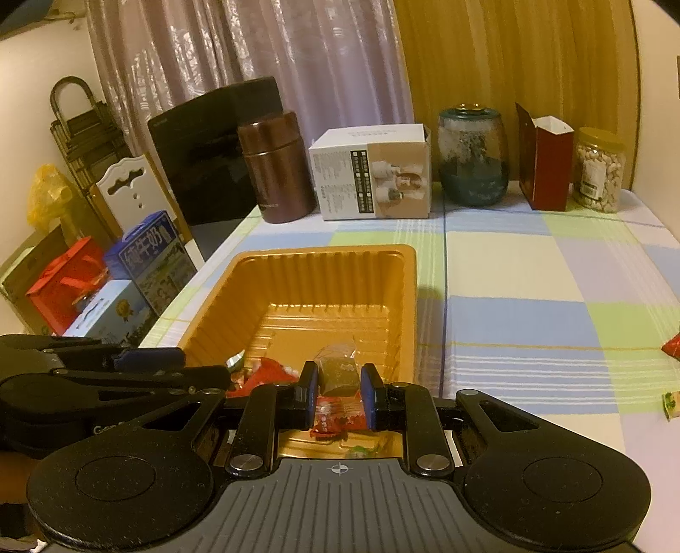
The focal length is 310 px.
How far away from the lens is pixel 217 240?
3.077ft

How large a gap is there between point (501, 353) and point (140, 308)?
82.1 centimetres

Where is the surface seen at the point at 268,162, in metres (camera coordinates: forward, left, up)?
(0.505, 0.119, 0.225)

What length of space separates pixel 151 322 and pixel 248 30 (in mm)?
1372

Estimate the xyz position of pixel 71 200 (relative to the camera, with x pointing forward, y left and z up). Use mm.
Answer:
(1303, 1549, 541)

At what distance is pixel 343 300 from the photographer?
0.37 m

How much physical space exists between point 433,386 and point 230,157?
73.4 centimetres

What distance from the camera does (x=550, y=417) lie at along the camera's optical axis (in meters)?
0.21

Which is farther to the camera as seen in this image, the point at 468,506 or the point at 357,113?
the point at 357,113

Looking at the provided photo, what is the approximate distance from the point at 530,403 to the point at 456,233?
28.5 cm

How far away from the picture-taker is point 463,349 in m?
0.29

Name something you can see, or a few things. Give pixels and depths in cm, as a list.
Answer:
- brown sweet (338,374): 12.8 cm

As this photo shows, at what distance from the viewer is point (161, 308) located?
80.9cm

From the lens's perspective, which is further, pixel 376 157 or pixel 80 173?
pixel 80 173

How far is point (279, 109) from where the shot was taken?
0.85m

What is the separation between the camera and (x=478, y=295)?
0.34 m

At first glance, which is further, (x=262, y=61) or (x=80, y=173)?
(x=80, y=173)

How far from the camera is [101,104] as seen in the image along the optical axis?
1.43 metres
